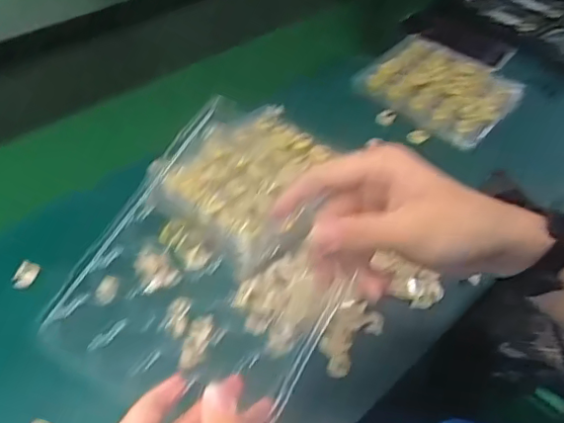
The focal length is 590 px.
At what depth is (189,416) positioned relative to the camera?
334 millimetres

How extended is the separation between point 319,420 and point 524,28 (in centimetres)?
73.6

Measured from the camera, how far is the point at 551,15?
0.96 m

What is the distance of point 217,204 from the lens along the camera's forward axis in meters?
0.55

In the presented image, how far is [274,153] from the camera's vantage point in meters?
0.59

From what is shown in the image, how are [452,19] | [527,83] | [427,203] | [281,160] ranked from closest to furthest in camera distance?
[427,203] → [281,160] → [527,83] → [452,19]

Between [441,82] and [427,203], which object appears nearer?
[427,203]

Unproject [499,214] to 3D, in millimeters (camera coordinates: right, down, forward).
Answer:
(147, 2, 397)

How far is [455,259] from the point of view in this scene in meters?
0.39

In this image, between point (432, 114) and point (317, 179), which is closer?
point (317, 179)

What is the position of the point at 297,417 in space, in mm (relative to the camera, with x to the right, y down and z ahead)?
(12, 157, 448)

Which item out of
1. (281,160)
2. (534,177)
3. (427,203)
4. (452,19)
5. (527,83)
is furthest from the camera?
(452,19)

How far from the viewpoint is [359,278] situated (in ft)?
1.29

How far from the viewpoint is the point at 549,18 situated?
0.95m

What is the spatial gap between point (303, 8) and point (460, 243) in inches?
30.67

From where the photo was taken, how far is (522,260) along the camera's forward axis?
401 mm

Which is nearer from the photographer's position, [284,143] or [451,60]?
[284,143]

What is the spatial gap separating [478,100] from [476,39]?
187 mm

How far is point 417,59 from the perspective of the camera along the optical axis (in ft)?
2.53

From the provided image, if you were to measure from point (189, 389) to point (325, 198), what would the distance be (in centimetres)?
15.3

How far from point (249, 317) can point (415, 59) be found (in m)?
0.44

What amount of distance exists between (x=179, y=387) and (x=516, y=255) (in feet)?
0.78

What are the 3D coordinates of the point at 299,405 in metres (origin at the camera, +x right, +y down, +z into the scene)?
(0.014, 0.151, 0.455)
